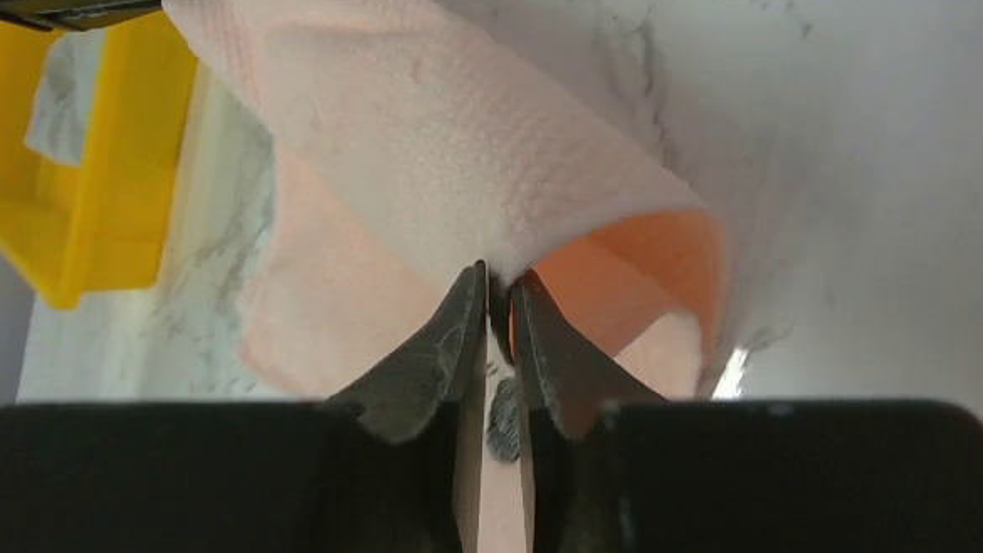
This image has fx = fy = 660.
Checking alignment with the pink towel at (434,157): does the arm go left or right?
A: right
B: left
B
